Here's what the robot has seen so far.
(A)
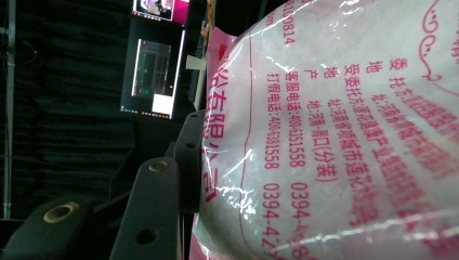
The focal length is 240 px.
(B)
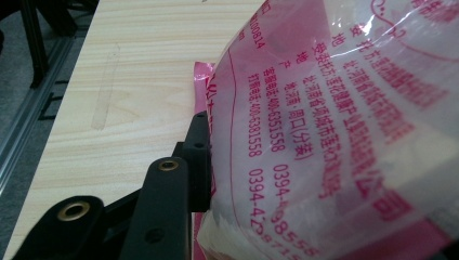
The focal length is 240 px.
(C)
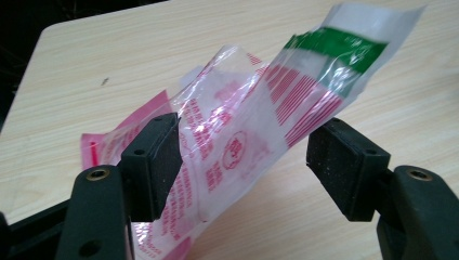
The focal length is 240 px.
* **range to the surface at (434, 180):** 2.4 inches
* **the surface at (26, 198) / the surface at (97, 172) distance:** 7.6 inches
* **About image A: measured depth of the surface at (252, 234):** 2.7 inches
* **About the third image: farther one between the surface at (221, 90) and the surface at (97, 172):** the surface at (221, 90)
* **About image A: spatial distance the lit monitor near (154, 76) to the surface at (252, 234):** 70.8 inches
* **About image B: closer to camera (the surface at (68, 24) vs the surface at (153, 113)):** the surface at (153, 113)
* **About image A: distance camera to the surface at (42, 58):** 73.8 inches
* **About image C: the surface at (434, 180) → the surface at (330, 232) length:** 4.9 inches
